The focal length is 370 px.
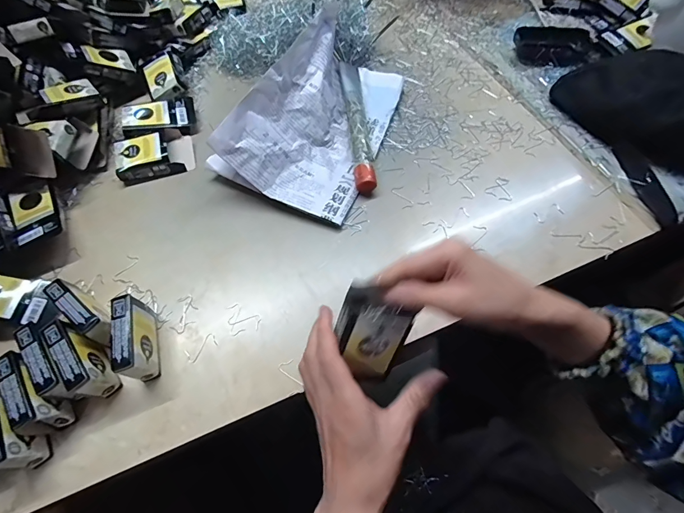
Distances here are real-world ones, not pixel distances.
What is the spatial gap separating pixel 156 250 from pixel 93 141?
18.3cm

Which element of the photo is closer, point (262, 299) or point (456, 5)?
point (262, 299)

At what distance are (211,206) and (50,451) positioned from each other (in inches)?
11.97

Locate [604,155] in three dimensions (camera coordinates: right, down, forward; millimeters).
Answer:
(342, -131, 499)

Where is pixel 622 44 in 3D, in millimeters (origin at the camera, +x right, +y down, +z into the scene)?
(409, -310, 563)

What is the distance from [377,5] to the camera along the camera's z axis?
0.68 m

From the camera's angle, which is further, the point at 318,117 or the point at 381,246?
the point at 318,117

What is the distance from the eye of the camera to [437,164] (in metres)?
0.50

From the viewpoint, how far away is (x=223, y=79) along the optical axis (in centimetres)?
58.8

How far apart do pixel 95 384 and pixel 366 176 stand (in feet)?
1.19

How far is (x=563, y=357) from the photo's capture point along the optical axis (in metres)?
0.31

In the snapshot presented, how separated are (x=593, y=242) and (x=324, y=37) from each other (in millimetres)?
421

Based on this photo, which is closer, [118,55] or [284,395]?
[284,395]

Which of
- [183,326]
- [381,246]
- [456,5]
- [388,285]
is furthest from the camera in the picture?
[456,5]

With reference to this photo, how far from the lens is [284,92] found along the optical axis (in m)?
0.46

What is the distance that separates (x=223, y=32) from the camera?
0.57m

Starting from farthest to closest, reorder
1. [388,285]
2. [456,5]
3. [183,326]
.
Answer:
[456,5] → [183,326] → [388,285]

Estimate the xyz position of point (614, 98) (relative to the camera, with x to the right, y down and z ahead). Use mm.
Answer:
(345, -201, 488)

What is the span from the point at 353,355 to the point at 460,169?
1.019 ft

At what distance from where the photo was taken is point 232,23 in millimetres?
572

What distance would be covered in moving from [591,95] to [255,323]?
0.52m

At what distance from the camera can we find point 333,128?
0.51m

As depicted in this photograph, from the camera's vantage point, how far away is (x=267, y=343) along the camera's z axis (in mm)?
380
